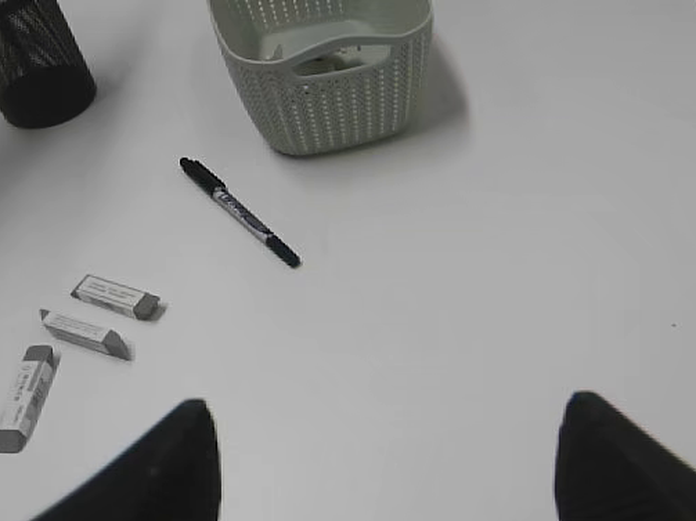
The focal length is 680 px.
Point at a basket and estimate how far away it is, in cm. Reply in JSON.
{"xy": [328, 72], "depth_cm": 47.6}
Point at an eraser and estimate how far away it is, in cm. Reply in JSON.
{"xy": [21, 413], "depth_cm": 38.4}
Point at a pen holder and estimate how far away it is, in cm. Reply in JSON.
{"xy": [17, 42], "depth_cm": 50.0}
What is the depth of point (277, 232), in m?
0.47
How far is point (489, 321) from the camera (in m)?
0.42
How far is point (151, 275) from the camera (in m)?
0.45
